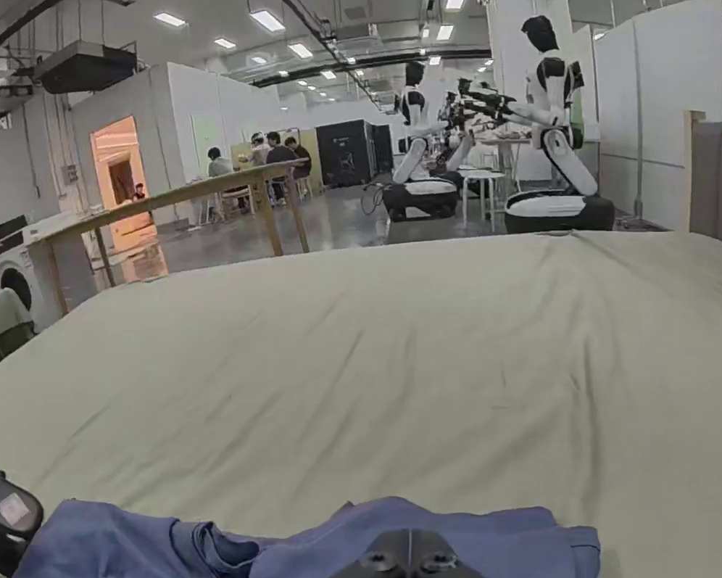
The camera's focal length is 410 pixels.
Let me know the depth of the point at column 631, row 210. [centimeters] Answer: 299.4
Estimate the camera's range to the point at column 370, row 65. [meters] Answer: 7.533
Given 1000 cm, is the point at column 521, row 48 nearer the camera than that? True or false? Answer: true
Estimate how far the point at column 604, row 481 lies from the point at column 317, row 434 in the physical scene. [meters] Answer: 0.272
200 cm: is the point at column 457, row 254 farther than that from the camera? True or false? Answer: false
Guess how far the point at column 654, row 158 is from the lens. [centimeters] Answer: 255.7
